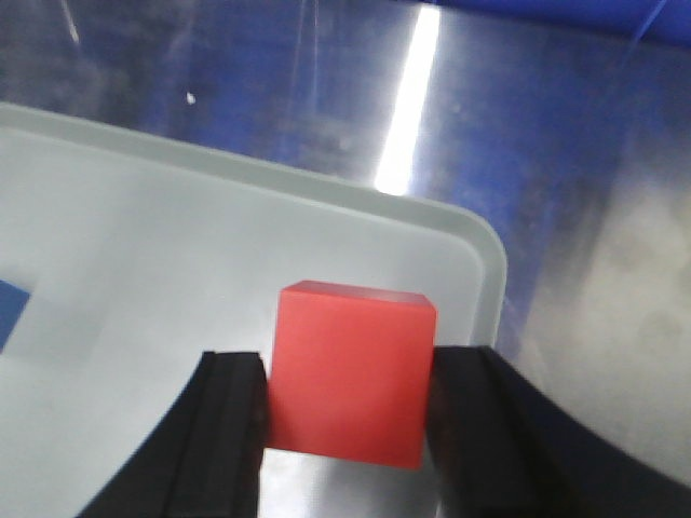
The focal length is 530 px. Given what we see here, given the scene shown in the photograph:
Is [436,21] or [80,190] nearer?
[80,190]

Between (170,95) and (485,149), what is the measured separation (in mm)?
204

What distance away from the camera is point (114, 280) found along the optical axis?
0.975 feet

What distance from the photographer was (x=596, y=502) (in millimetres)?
65

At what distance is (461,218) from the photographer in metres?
0.28

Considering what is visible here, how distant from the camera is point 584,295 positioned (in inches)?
11.27

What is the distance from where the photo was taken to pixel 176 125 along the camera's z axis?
1.125 feet

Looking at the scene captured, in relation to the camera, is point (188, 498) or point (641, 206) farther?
point (641, 206)

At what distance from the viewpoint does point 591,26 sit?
35.7 cm

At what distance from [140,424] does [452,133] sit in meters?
0.24

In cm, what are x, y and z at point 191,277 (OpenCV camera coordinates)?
(-8.3, 2.1, 29.6)

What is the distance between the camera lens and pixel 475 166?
1.046 feet

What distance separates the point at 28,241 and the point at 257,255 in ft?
0.44

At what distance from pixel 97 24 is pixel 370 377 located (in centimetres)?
37.4

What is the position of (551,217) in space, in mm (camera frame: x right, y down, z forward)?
(118, -13, 304)

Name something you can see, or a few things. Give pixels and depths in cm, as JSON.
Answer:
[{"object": "red block", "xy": [351, 372], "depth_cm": 10.8}]

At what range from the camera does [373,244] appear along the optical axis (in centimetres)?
29.7

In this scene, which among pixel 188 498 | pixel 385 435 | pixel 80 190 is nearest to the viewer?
pixel 188 498
